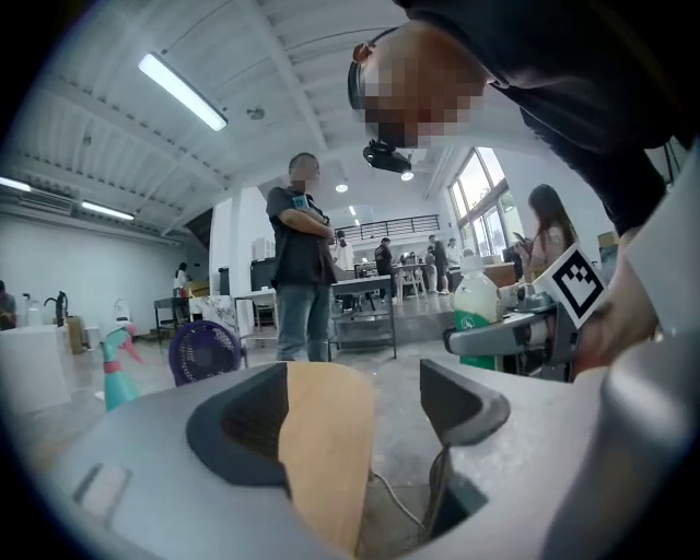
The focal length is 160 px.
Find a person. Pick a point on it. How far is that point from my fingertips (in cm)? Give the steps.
Where the fingertips would meet: pixel (363, 358), depth ≈ 11.0 cm
Person: pixel (301, 264), depth ≈ 79.4 cm
Forward = object depth - fingertip depth = 79.4 - 11.0 = 68.4 cm
Right of the fingertips ≈ -26.0 cm
Down from the fingertips ≈ -14.3 cm
Distance = sqrt(forward^2 + right^2 + down^2) = sqrt(68.4^2 + (-26.0)^2 + (-14.3)^2) = 74.6 cm
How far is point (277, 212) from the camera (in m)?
0.76
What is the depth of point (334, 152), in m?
1.94
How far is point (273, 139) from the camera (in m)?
1.74
